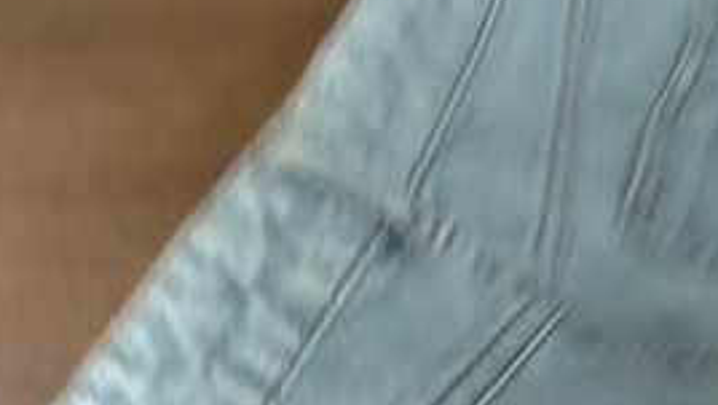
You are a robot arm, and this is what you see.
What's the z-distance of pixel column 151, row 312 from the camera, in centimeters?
20.5 cm

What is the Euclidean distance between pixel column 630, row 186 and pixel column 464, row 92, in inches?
2.4 in

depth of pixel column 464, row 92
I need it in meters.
0.277 m

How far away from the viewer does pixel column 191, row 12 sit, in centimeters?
27.3 cm

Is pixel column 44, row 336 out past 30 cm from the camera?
no

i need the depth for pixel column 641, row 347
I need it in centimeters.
25.8 cm

